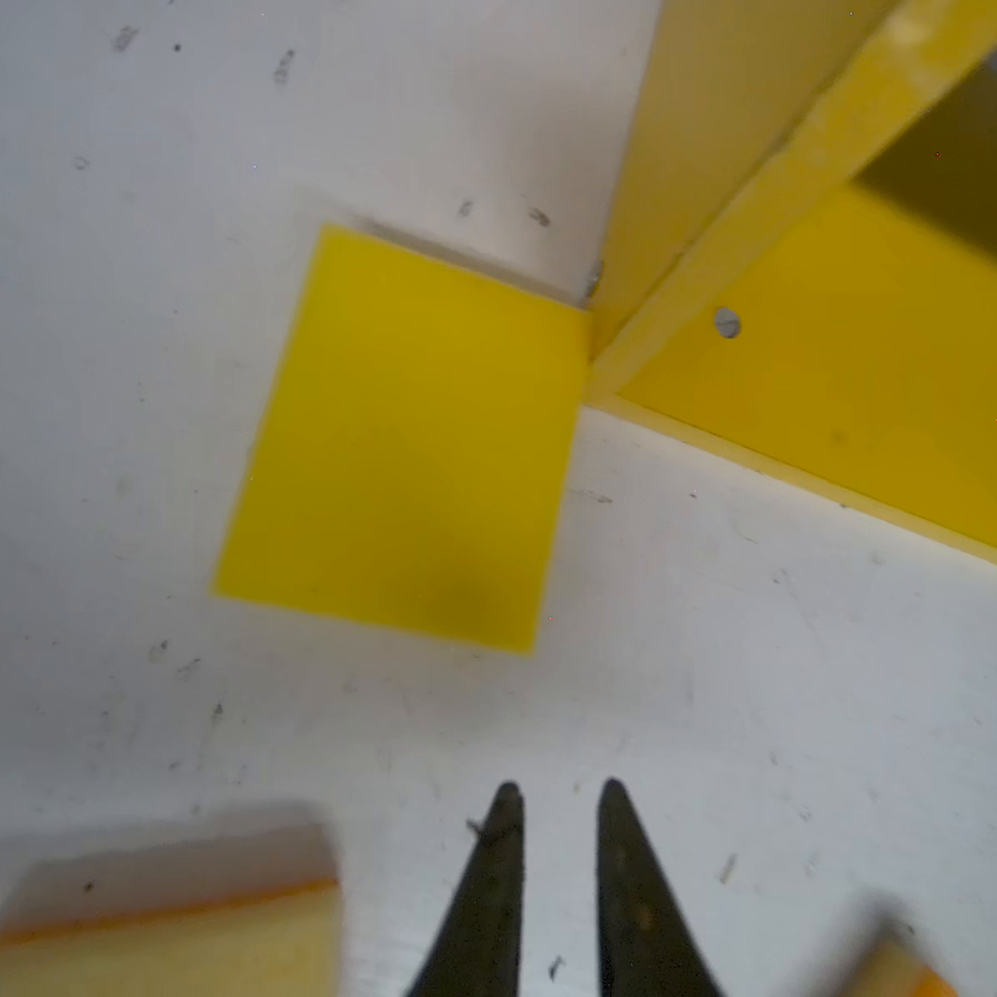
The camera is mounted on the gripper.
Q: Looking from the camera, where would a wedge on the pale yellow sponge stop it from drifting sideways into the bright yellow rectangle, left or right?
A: Right
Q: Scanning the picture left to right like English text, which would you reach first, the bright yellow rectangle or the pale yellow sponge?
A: The pale yellow sponge
